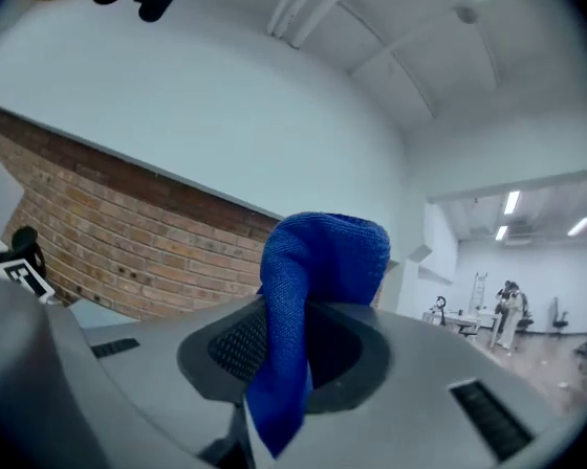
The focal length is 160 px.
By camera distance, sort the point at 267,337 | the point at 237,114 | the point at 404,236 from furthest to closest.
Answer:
the point at 404,236
the point at 237,114
the point at 267,337

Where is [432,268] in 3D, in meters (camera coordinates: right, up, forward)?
(2.277, -0.600, 2.143)

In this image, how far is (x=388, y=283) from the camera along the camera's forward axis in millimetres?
1454

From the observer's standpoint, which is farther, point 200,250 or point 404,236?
point 404,236

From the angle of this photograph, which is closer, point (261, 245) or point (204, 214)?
point (204, 214)

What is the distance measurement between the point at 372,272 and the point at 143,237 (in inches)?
32.96

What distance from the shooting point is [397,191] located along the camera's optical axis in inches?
56.49

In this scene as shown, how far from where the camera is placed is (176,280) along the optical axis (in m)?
0.616

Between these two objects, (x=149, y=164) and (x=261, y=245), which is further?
(x=261, y=245)

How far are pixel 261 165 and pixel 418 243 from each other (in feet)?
4.963

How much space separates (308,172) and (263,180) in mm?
280

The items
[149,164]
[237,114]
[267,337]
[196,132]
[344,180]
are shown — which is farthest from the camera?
[344,180]

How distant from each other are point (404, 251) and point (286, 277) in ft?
5.528

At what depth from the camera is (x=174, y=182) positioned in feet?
1.974

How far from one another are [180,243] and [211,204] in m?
0.231

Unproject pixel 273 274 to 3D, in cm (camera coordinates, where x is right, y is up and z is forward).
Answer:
(-1.3, -2.7, 10.2)

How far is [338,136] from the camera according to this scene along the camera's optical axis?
38.54 inches

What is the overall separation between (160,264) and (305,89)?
1.355 meters

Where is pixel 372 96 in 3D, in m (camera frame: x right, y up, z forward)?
(0.947, 1.578, 1.353)

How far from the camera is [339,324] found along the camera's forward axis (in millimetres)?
77

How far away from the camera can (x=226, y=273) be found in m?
0.740

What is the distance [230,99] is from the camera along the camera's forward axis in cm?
59.3

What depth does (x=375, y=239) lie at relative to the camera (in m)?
0.087
